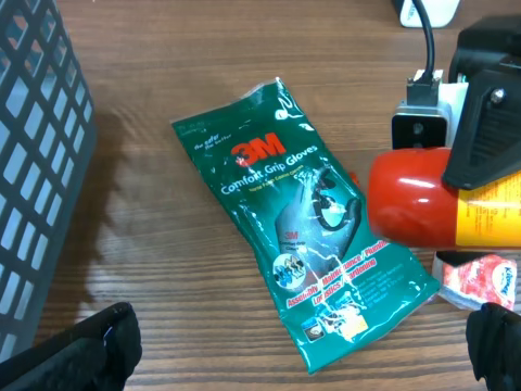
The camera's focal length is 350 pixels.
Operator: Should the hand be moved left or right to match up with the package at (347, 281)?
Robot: Right.
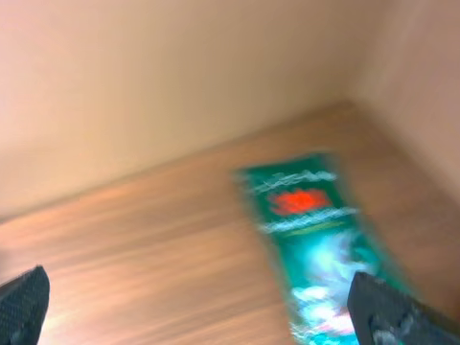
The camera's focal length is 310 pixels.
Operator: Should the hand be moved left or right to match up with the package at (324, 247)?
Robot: Right.
